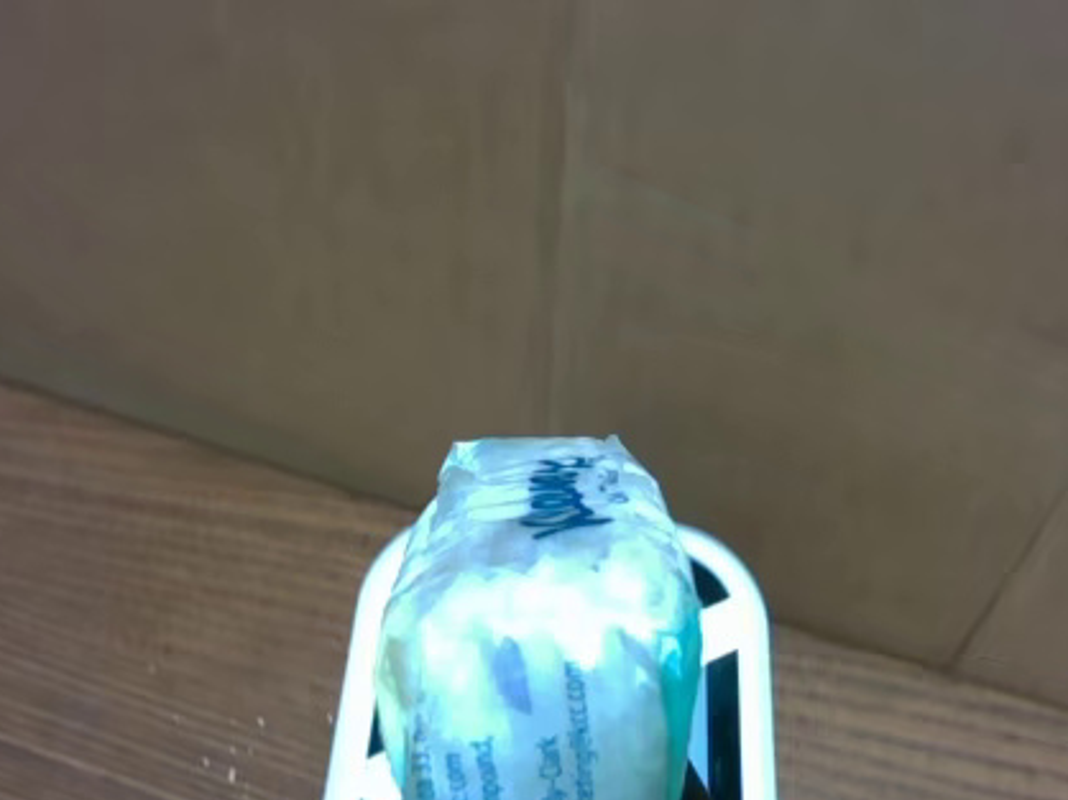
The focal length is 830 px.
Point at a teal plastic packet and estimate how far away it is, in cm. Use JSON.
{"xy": [540, 640], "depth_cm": 6.6}
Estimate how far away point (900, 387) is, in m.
0.21
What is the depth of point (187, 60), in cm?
21.9
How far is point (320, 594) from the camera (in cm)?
27.2
